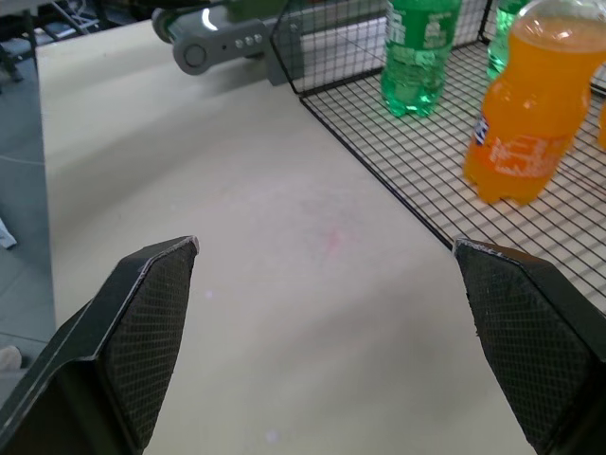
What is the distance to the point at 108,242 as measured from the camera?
28.4 centimetres

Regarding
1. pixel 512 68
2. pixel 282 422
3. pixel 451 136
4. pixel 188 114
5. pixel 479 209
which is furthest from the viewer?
pixel 188 114

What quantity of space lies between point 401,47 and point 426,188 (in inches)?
4.93

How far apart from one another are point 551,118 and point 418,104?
0.480 feet

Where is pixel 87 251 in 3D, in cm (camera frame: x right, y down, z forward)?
(-15.8, 1.9, 27.9)

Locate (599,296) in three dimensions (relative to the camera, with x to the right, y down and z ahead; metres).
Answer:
(0.187, 0.043, 0.228)

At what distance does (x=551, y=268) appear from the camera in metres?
0.072

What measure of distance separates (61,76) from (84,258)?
349 millimetres

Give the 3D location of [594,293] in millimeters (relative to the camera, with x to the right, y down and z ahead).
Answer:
(184, 42, 230)

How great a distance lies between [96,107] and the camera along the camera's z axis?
1.403 ft

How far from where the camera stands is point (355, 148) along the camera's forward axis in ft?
1.129

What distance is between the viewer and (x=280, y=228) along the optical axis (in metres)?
0.283

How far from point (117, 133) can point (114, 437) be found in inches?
15.23

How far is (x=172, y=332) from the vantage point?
82mm

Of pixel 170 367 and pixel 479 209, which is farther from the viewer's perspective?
pixel 479 209

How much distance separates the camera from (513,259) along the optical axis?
7.6cm

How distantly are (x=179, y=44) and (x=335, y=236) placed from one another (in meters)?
0.243

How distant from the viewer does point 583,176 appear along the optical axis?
299 mm

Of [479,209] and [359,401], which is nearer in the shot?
[359,401]

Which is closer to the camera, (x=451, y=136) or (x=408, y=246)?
(x=408, y=246)

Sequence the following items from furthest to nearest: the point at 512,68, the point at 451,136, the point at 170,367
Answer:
1. the point at 451,136
2. the point at 512,68
3. the point at 170,367

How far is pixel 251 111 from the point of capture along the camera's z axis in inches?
15.69

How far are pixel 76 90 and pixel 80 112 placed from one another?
0.061 m
